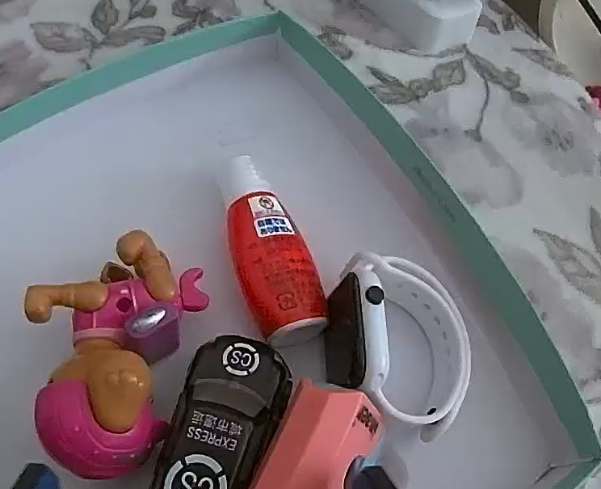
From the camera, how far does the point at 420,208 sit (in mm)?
199

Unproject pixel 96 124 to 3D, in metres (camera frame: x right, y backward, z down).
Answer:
(-0.091, -0.212, -0.058)

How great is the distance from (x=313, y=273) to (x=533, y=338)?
0.08 metres

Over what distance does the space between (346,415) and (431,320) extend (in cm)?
6.2

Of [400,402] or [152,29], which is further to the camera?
[152,29]

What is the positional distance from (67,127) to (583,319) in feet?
0.81

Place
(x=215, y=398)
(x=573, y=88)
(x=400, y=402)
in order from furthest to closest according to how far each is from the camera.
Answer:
(x=573, y=88)
(x=400, y=402)
(x=215, y=398)

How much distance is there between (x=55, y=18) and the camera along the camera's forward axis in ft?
0.85

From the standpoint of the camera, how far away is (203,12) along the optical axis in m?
0.27

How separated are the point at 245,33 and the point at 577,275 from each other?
189 millimetres

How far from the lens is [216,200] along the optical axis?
200 millimetres

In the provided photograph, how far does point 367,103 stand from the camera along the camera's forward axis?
20.3 centimetres

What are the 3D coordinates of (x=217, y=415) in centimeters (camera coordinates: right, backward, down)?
(-2.3, -13.2, 4.8)

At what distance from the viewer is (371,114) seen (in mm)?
205

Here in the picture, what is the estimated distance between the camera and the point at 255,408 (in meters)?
0.14

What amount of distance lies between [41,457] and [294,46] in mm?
208

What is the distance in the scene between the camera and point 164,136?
21.3 cm

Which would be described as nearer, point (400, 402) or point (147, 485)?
point (147, 485)

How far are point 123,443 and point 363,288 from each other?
0.08 m

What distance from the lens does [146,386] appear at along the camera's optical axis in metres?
0.13

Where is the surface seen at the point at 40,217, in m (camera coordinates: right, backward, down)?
(-0.107, -0.188, -0.014)

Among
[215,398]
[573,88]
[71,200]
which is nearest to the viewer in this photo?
[215,398]
